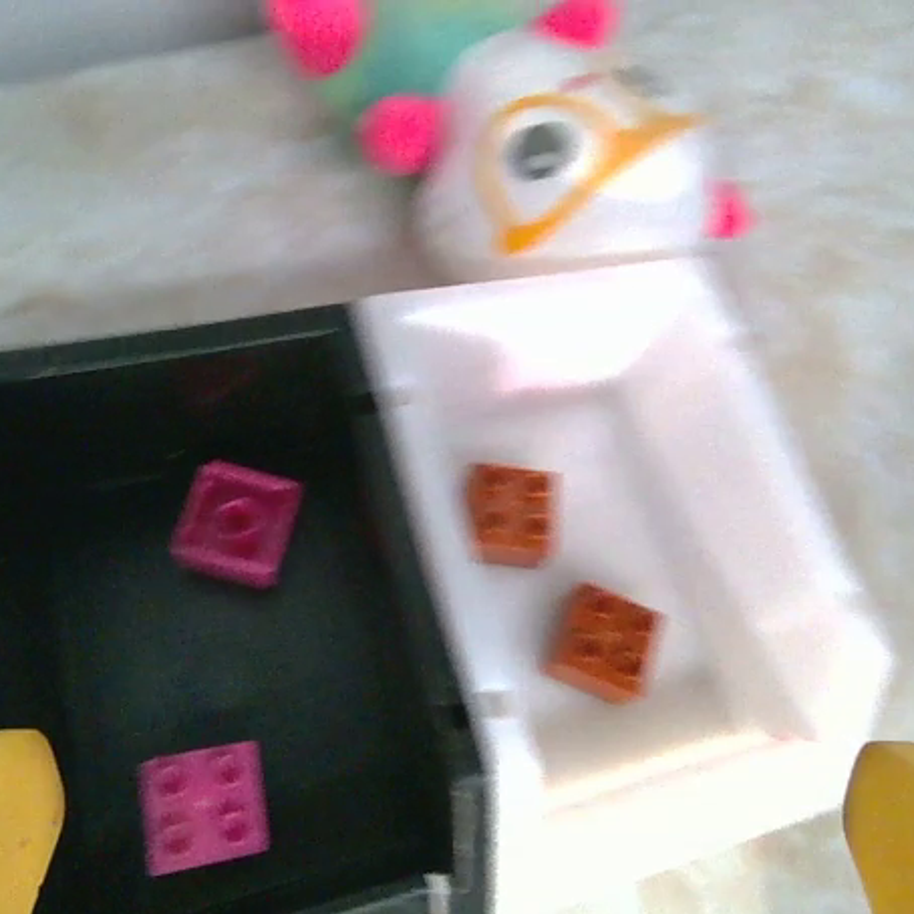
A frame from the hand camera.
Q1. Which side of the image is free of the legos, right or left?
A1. Right.

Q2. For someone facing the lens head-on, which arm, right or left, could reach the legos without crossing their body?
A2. Right.

